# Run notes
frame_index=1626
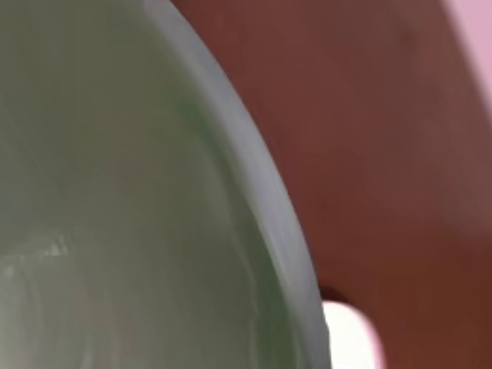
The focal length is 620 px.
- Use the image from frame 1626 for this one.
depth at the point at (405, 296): 0.567m
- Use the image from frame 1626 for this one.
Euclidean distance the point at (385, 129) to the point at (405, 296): 0.163m
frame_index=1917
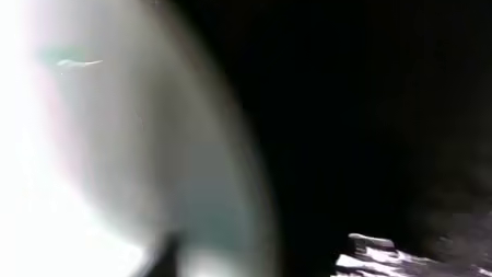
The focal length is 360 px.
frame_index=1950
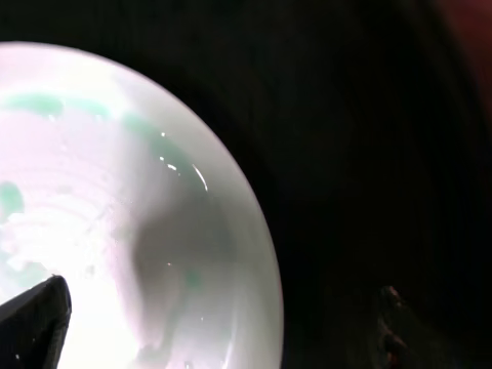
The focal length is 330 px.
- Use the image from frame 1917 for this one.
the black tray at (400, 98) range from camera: 0.085m
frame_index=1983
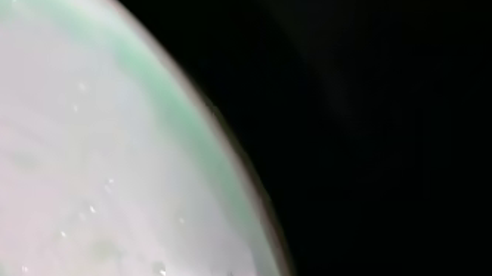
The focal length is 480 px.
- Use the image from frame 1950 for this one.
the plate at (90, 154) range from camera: 0.124m
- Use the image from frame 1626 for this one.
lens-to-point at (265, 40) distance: 0.403m
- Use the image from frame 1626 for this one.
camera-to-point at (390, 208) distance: 0.534m
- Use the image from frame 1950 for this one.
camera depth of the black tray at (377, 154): 0.141m
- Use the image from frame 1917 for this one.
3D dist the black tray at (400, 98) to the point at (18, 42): 0.098m
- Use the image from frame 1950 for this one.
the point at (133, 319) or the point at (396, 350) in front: the point at (396, 350)
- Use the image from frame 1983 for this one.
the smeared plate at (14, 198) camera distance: 0.118m
